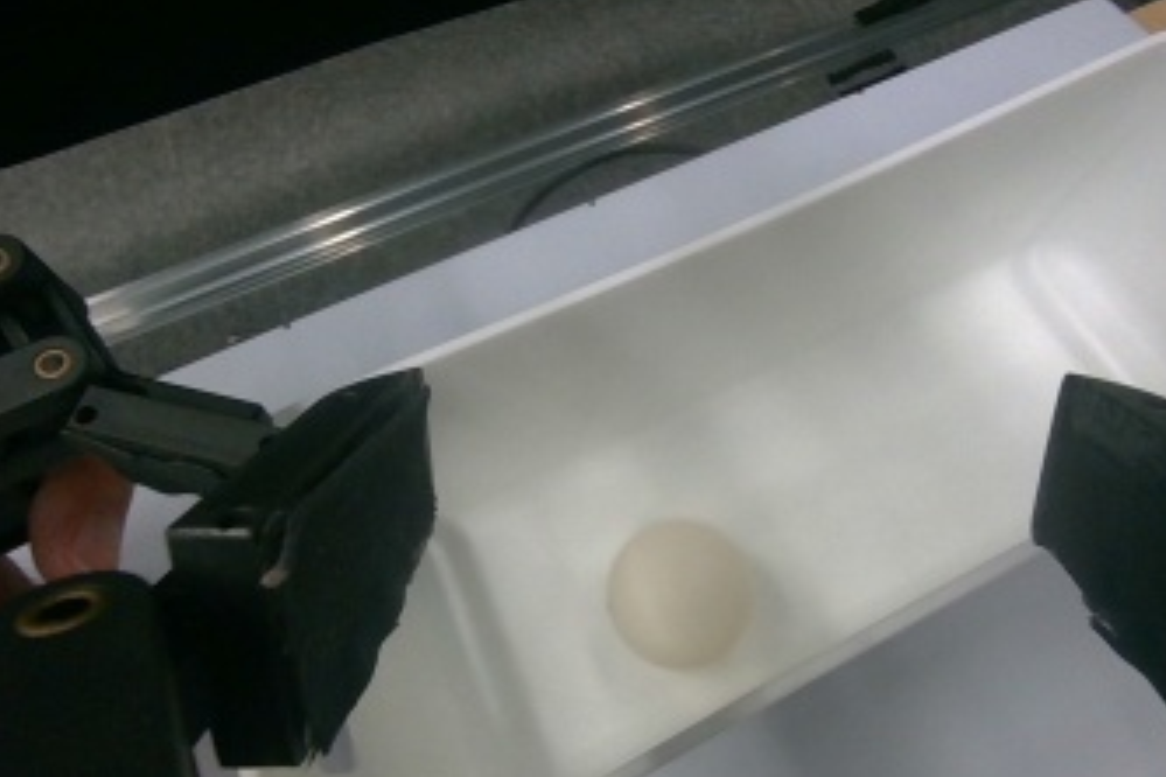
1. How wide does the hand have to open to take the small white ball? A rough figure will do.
roughly 5 cm
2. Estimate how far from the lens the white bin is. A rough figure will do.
roughly 21 cm
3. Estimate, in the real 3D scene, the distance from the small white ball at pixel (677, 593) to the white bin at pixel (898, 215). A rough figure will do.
roughly 13 cm
